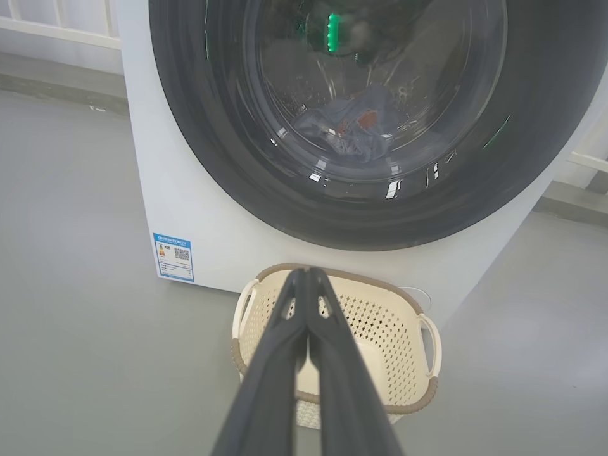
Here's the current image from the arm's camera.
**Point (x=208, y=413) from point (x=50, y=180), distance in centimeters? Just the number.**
81.0

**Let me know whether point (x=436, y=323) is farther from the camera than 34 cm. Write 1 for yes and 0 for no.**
1

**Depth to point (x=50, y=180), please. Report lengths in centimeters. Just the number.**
87.5

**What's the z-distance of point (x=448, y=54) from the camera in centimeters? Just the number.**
35.8

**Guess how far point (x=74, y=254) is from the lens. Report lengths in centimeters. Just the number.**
68.0

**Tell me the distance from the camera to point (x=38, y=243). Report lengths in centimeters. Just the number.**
68.9

